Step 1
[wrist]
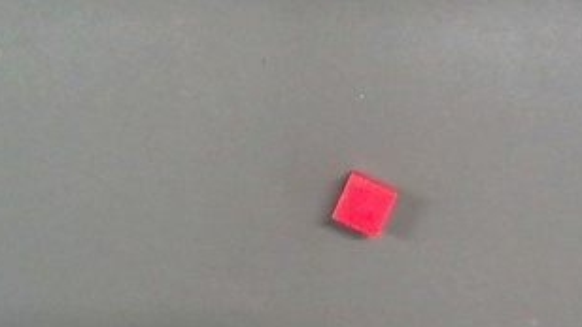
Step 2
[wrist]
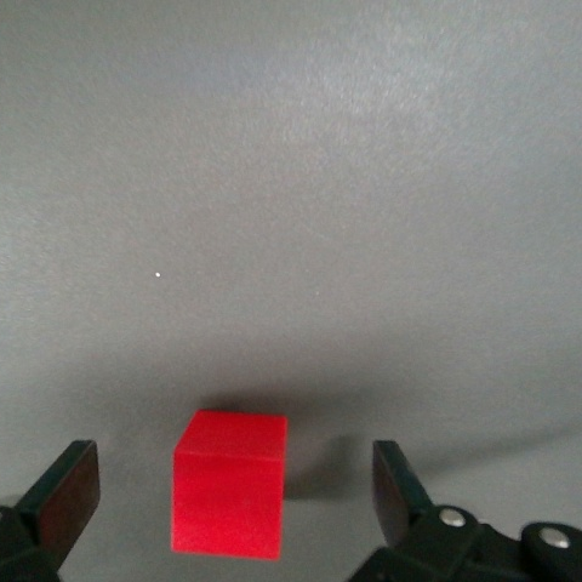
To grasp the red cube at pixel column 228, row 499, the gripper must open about 34 millimeters.
